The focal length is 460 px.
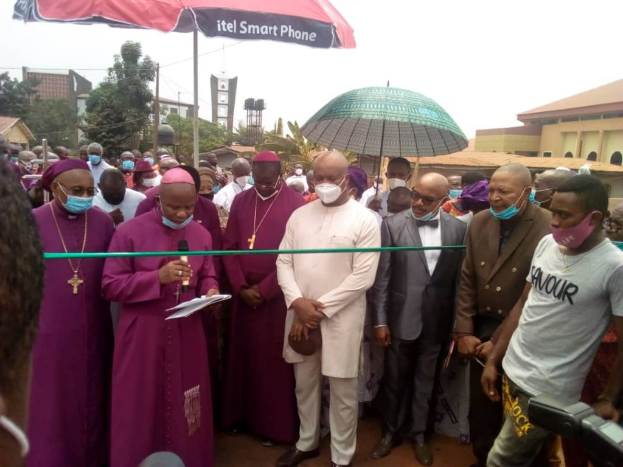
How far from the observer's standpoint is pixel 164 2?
3.42 m

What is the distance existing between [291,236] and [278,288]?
0.44 m

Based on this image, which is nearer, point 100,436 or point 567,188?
point 567,188

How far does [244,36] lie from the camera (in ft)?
11.8

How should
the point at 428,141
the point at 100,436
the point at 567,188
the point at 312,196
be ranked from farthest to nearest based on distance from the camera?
the point at 312,196 → the point at 428,141 → the point at 100,436 → the point at 567,188

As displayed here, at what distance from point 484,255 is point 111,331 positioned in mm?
2643

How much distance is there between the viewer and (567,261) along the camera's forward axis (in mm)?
2406

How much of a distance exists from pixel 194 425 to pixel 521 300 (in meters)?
2.24

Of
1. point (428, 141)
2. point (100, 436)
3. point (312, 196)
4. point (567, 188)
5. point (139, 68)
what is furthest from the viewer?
point (139, 68)

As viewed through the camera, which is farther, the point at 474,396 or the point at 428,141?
the point at 428,141

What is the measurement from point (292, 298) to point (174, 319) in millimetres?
801

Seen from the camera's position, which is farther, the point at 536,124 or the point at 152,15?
the point at 536,124

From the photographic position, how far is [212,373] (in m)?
3.93

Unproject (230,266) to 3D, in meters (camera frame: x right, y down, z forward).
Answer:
(-0.65, 0.26, 3.63)

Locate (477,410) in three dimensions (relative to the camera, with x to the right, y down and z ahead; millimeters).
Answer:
(1218, 1298, 3338)

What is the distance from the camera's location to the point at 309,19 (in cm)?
363

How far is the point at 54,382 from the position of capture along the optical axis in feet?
9.43

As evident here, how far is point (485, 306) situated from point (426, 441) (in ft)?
4.27

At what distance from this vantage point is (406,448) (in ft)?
12.2

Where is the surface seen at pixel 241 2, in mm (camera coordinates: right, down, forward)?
(-547, -1801, 3549)

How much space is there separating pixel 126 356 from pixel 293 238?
4.50 feet

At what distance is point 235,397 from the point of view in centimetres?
381

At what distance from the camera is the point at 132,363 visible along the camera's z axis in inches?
111
